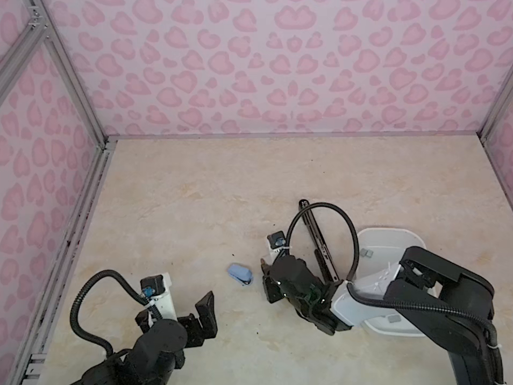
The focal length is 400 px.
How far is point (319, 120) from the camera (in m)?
1.231
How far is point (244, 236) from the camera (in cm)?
101.5
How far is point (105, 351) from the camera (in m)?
0.611
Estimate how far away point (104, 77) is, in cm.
110.2
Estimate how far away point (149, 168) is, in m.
1.172
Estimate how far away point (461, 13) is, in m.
0.976
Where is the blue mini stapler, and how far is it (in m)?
(243, 275), 0.915 m
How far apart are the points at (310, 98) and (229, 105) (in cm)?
23.8
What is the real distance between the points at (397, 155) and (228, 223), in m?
0.538
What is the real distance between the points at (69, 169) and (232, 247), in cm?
51.3
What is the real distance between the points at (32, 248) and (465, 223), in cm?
106.8
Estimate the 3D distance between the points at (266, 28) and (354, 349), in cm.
76.6
